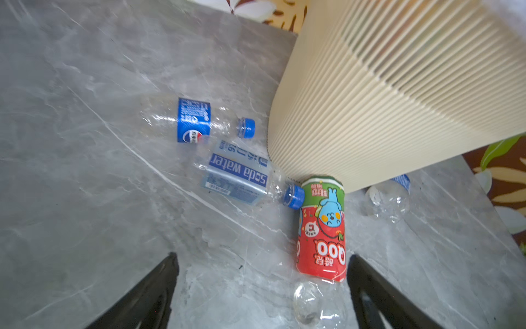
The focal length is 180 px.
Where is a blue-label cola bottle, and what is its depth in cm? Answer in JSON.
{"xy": [174, 118], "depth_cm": 23.2}
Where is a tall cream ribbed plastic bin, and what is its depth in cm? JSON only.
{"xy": [402, 88], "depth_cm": 13.9}
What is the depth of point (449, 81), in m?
0.12
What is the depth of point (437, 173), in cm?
46.3
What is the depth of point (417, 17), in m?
0.11
